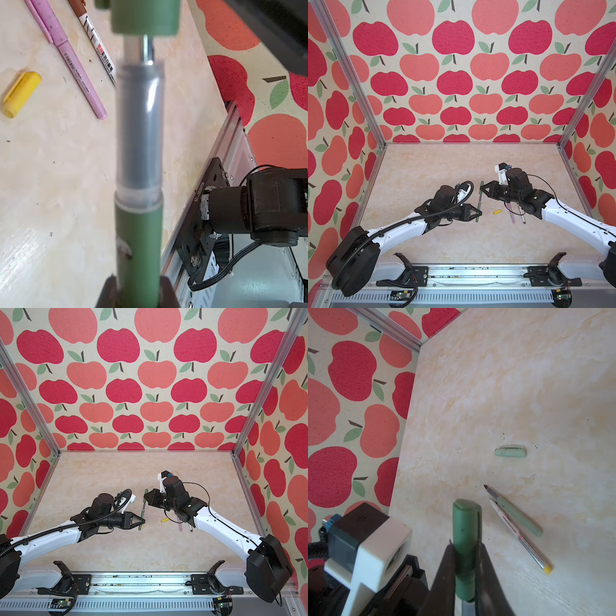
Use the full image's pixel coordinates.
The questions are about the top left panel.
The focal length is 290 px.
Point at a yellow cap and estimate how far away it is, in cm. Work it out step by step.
Location: (21, 94)
Edge pixels: (3, 113), (34, 71)
Apparent span = √((34 − 3)² + (113 − 71)²) = 52 px
True span ≈ 4.1 cm
Depth = focal length × true span / apparent span = 290 × 4.1 / 52 = 22.9 cm
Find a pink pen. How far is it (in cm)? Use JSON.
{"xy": [63, 48], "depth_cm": 27.5}
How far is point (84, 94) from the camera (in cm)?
29.6
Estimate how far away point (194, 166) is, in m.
0.46
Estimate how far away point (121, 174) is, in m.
0.06
